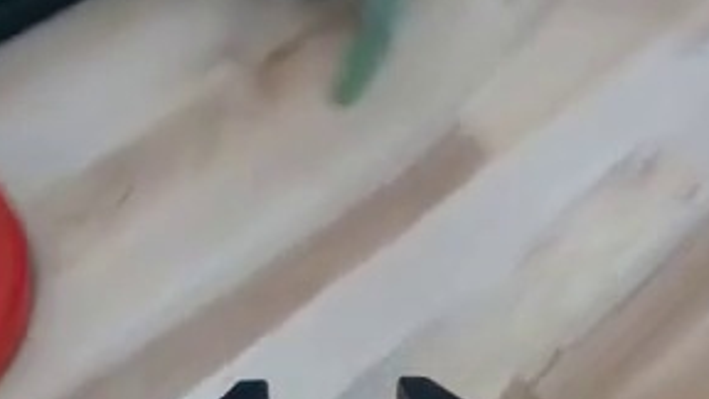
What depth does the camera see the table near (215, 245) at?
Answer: It's about 39.8 cm away.
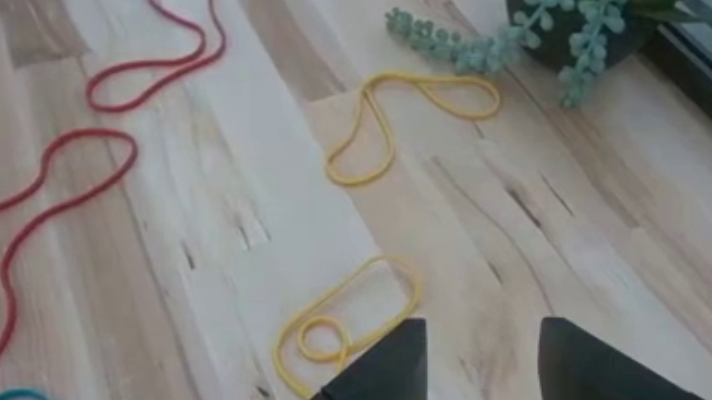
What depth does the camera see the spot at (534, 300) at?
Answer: It's about 27.1 cm away.
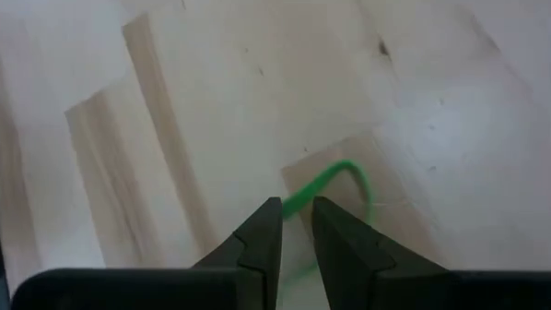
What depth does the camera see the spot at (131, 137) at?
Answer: It's about 13.4 cm away.
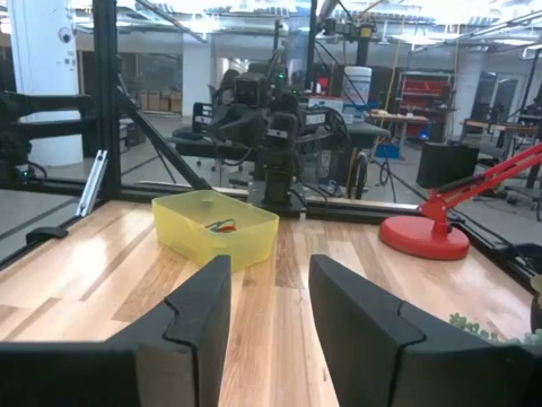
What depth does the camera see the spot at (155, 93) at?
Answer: It's about 404.4 cm away.
